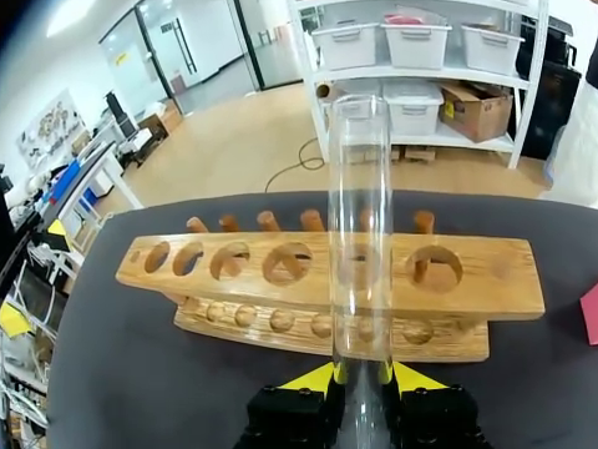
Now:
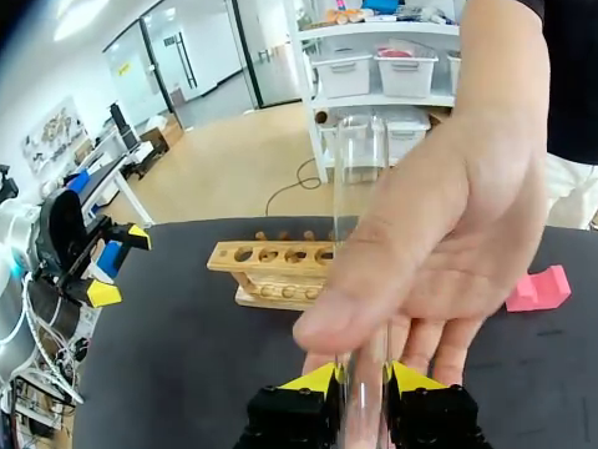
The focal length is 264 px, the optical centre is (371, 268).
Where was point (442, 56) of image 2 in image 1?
[456, 26]
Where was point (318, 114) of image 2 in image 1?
[319, 87]
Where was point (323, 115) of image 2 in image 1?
[325, 88]
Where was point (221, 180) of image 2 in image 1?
[219, 164]
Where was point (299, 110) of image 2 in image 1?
[301, 90]
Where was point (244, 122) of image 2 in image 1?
[245, 105]
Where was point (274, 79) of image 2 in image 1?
[276, 60]
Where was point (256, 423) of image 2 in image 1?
on the gripper
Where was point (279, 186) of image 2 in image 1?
[279, 168]
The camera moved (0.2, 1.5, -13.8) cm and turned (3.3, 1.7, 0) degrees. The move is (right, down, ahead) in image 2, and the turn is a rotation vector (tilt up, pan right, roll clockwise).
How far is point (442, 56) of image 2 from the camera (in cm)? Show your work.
Match in image 1: (456, 26)
Lens distortion: too large to triangulate
Depth ≈ 115.7 cm
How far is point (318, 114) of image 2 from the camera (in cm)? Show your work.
Match in image 1: (319, 87)
Lens distortion: too large to triangulate
Depth ≈ 124.4 cm
